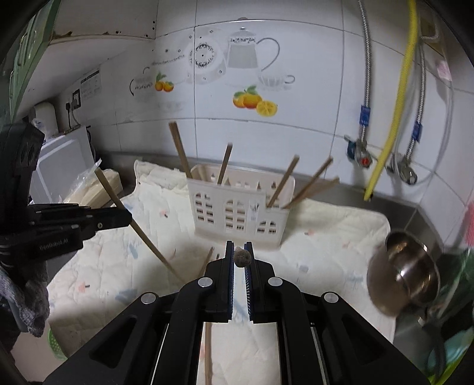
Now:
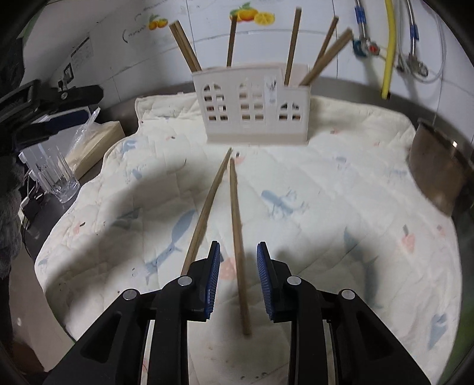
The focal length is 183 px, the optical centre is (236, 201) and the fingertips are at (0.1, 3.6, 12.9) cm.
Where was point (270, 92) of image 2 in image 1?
[253, 212]
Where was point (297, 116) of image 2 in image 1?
[273, 230]
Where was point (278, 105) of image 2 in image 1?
[258, 222]
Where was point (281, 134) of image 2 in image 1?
[257, 241]
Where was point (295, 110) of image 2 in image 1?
[272, 226]
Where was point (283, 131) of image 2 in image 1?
[259, 239]
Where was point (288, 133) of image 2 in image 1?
[263, 241]
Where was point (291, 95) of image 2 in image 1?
[270, 215]
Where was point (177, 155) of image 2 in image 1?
[168, 240]
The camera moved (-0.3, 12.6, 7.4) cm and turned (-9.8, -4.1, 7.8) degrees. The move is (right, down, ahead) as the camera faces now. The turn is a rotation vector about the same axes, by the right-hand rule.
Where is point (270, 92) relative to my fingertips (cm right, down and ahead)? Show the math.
Match in image 1: (253, 212)
Lens distortion: too large to triangulate
Depth ≈ 24.1 cm
Right of the camera ≈ 5.3 cm
Down from the camera ≈ -16.8 cm
From the fingertips = (right, down, depth) - fingertips = (5.3, -16.8, 24.1) - (0.1, 3.6, 12.9) = (5.2, -20.4, 11.2) cm
Is that point where the fingertips would close? no
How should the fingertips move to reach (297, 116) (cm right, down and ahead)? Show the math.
Match in image 1: (273, 230)
Lens distortion: too large to triangulate
Depth ≈ 26.5 cm
Right of the camera ≈ 10.1 cm
Down from the camera ≈ -14.0 cm
From the fingertips = (right, down, depth) - fingertips = (10.1, -14.0, 26.5) - (0.1, 3.6, 12.9) = (10.0, -17.6, 13.6) cm
Is that point where the fingertips would close? no
